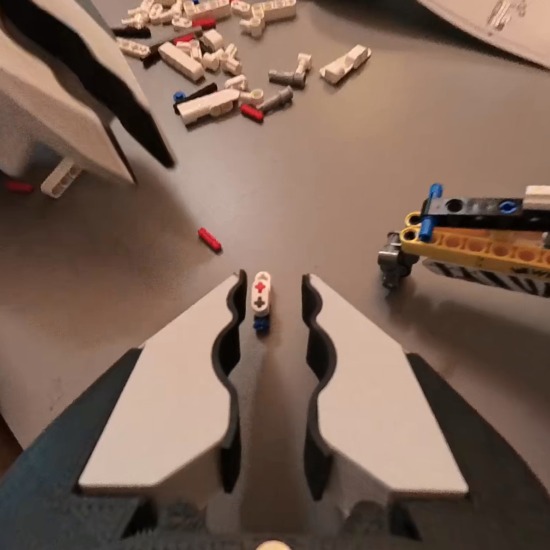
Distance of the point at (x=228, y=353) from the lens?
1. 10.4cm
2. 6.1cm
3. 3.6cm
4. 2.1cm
1
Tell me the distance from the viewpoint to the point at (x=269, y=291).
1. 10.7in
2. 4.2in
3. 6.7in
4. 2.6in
3
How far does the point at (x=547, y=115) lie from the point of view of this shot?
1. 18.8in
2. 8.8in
2
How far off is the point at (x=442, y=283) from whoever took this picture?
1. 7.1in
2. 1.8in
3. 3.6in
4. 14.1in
1
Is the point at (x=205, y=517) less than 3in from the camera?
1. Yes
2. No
2
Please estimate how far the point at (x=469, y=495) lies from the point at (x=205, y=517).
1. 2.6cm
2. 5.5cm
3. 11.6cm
3
